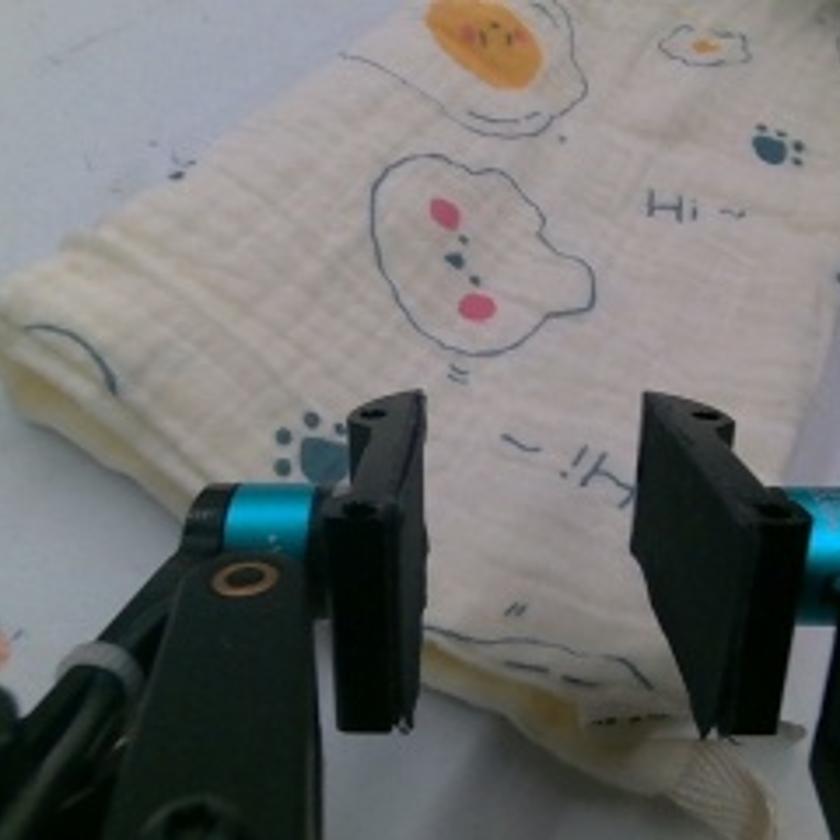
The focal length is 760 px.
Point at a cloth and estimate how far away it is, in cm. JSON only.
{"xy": [526, 222], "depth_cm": 19.3}
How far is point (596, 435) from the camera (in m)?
0.158
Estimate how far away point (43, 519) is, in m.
0.133
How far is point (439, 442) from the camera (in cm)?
15.2
